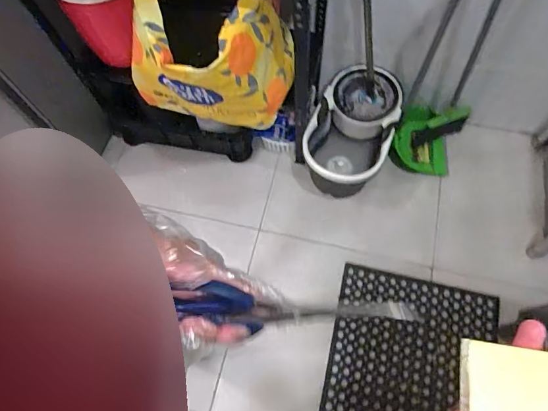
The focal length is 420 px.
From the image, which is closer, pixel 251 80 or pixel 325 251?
pixel 251 80

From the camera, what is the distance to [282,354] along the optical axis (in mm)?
1341

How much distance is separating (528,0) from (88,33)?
123.3 cm

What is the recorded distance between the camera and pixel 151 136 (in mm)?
1537

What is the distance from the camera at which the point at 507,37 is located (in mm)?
1273

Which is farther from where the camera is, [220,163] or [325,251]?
[220,163]

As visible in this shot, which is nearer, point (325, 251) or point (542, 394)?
point (542, 394)

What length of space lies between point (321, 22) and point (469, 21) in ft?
1.33

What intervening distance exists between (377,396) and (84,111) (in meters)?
1.39

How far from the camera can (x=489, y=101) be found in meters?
1.48

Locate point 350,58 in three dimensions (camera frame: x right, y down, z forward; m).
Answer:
(0.264, -0.508, 1.415)

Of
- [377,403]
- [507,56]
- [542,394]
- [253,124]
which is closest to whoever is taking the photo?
[542,394]

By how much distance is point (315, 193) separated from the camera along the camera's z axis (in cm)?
152.7

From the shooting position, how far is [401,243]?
1401 millimetres

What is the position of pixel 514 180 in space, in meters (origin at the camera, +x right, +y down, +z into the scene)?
(0.829, -0.086, 1.422)

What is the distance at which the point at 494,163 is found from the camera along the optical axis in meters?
1.47

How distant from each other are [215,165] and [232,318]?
50.77 inches

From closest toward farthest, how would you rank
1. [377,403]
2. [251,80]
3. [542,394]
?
[542,394], [377,403], [251,80]

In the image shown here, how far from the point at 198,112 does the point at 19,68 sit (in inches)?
22.86

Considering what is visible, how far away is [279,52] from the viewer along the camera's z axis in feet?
3.58

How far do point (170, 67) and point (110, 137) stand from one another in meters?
0.76

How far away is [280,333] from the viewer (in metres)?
1.36

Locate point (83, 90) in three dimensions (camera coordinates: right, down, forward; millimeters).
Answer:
(-623, -377, 1352)
